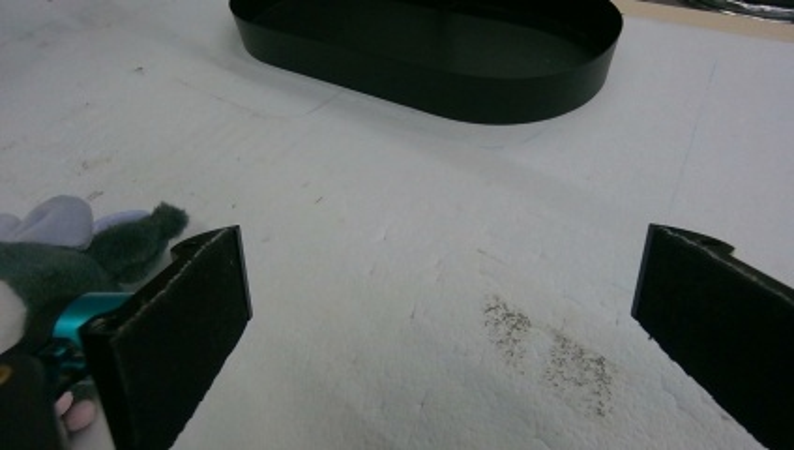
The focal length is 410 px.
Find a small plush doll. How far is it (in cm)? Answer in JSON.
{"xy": [73, 255], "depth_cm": 14.0}
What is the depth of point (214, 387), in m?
0.15
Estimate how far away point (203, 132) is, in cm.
25.3
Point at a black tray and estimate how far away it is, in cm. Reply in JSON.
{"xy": [484, 60], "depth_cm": 28.3}
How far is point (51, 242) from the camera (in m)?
0.14
